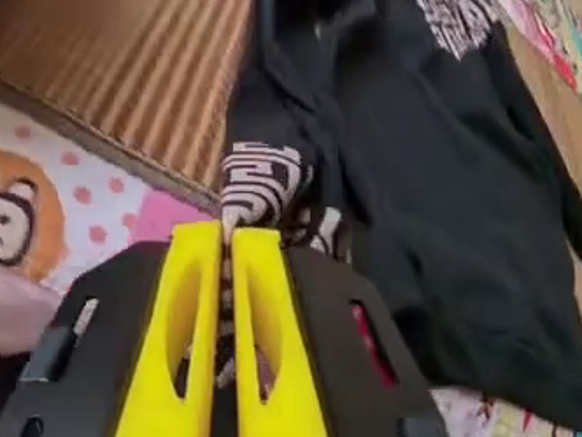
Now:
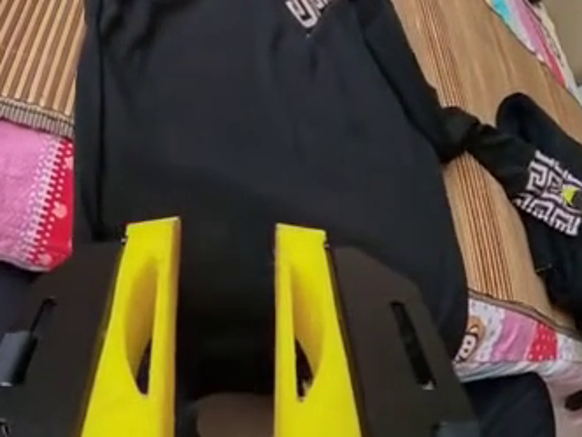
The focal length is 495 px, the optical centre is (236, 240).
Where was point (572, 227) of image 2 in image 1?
out of view
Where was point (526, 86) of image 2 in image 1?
out of view
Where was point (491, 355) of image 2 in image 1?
out of view
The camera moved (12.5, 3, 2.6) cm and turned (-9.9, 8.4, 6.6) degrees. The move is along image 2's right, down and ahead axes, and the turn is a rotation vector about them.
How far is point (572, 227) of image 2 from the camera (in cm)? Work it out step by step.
In image 1: out of view, so can't triangulate
Depth: about 75.9 cm
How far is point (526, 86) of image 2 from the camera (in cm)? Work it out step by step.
In image 1: out of view, so can't triangulate
Depth: about 115.1 cm
